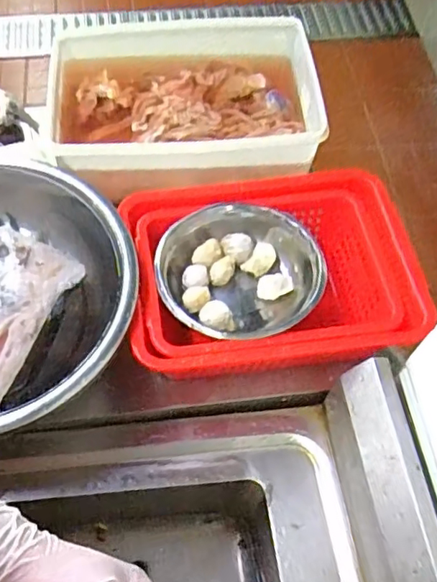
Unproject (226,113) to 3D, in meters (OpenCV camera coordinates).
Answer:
(0.007, -0.233, 0.814)

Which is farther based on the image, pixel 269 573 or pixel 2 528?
pixel 269 573

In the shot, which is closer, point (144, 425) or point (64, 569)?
point (64, 569)

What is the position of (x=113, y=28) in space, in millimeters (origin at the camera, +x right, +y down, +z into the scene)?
(-144, -346, 810)

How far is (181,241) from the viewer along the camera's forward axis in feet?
2.22

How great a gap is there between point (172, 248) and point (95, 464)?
25.7 centimetres

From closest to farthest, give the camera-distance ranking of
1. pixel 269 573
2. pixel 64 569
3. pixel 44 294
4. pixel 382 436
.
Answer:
1. pixel 64 569
2. pixel 382 436
3. pixel 44 294
4. pixel 269 573

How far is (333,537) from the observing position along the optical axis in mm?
581

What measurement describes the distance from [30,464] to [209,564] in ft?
0.92

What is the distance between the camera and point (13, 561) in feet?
1.11

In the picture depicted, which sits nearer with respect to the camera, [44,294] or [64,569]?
[64,569]

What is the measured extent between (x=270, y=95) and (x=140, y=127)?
0.19 meters

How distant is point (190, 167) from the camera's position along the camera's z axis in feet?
2.38

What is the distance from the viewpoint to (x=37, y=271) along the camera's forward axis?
24.35 inches

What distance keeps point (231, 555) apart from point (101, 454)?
0.780ft

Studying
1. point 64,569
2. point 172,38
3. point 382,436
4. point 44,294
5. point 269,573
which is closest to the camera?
point 64,569

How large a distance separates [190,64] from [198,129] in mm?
118

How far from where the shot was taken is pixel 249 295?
2.202 ft

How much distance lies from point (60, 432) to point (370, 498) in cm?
33.7

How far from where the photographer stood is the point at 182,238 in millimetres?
677

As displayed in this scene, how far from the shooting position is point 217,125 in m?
0.80

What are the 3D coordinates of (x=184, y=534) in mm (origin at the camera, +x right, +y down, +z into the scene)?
(-45, 325, 725)

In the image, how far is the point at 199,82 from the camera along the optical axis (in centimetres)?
84.2
